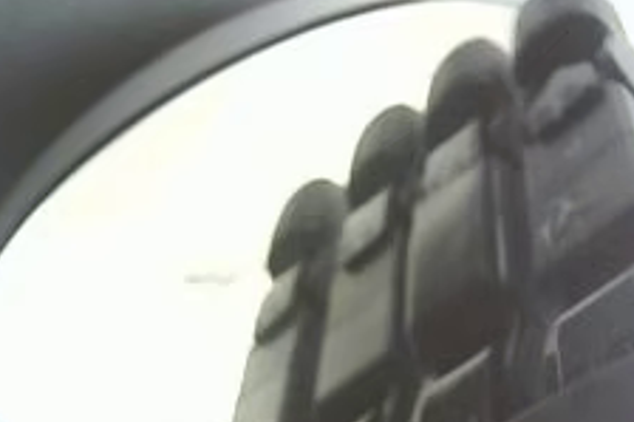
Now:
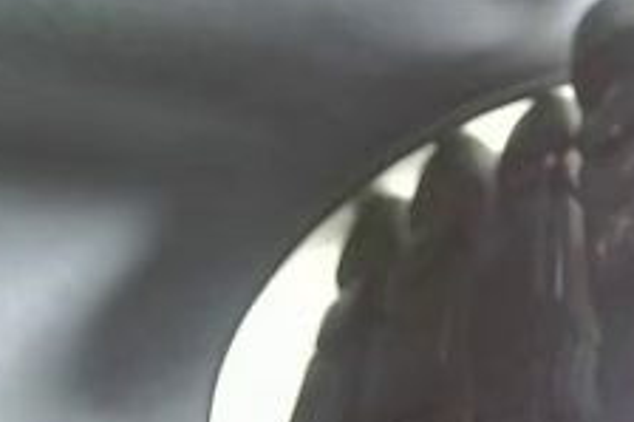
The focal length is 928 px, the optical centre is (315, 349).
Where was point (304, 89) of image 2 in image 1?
out of view
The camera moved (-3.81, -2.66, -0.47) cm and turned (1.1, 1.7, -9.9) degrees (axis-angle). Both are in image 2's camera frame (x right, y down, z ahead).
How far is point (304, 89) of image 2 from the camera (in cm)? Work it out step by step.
Match in image 1: out of view, so can't triangulate
Depth ≈ 16.8 cm
